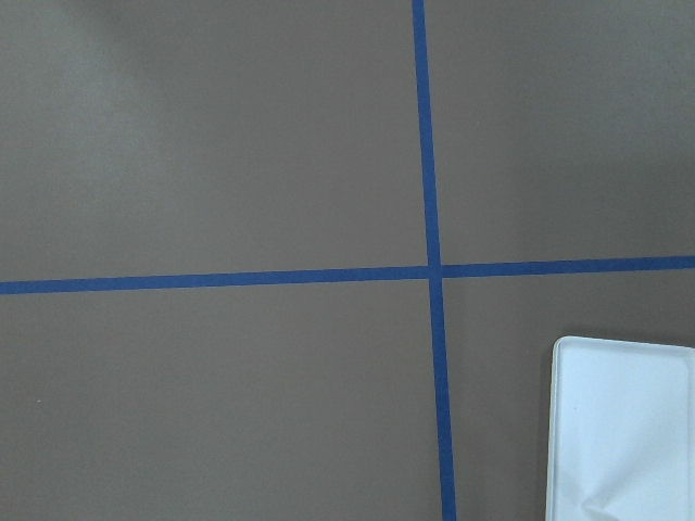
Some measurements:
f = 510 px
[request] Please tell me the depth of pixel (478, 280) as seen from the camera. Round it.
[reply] about 0.39 m
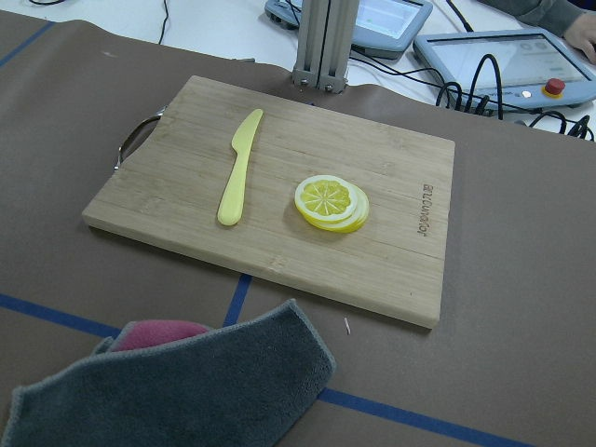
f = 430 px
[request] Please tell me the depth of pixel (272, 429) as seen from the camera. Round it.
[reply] about 0.30 m
